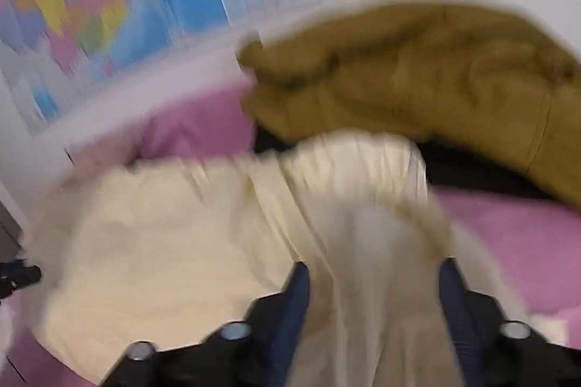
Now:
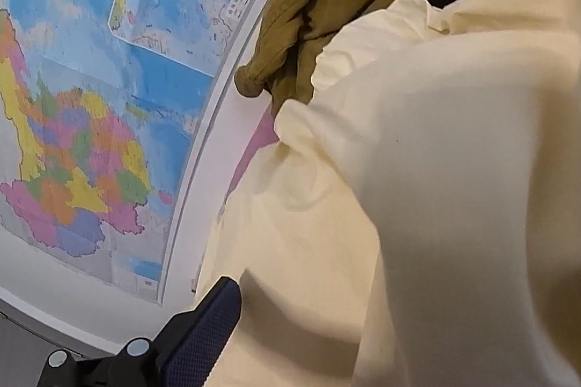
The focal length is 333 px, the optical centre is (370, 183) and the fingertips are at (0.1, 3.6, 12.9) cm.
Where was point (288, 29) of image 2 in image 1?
[315, 58]
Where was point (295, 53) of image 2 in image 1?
[302, 82]
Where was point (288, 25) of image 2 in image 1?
[317, 56]
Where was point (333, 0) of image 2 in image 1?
[366, 80]
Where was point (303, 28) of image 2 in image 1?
[327, 68]
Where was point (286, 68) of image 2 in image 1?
[285, 82]
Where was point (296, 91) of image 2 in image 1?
[284, 108]
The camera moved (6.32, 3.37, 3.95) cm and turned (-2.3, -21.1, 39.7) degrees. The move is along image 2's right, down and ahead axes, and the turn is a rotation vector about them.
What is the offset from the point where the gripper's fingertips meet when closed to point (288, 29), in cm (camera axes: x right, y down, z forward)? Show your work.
Same point in image 1: (315, 58)
Lens distortion: large, but it mostly cancels out here
Without the rotation = (315, 58) rotated by (2.3, 21.1, -39.7) degrees = (359, 71)
Disparity in x = 359 - 288 = 71 px
Pixels from centre = 359 - 370 = -11 px
Depth = (focal length * move right - pixels from centre * move ahead) / disparity = (333 * 6.32 - (-11) * 3.95) / 71 = (2104.56 - (-43.45)) / 71 = 2148.01 / 71 = 30.3 cm
Right of the camera ≈ -8.2 cm
Down from the camera ≈ -15.5 cm
Offset = (right, down, depth) - fingertips = (-8.2, -15.5, 30.3) - (0.1, 3.6, 12.9) = (-8.3, -19.1, 17.4) cm
Between the fingers? no
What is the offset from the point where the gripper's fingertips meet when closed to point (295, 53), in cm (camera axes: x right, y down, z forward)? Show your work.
Same point in image 1: (302, 82)
Lens distortion: small
Without the rotation = (302, 82) rotated by (2.3, 21.1, -39.7) degrees = (364, 97)
Disparity in x = 364 - 295 = 69 px
Pixels from centre = 364 - 370 = -6 px
Depth = (focal length * move right - pixels from centre * move ahead) / disparity = (333 * 6.32 - (-6) * 3.95) / 69 = (2104.56 - (-23.7)) / 69 = 2128.26 / 69 = 30.8 cm
Right of the camera ≈ -7.4 cm
Down from the camera ≈ -12.9 cm
Offset = (right, down, depth) - fingertips = (-7.4, -12.9, 30.8) - (0.1, 3.6, 12.9) = (-7.5, -16.5, 17.9) cm
Between the fingers? no
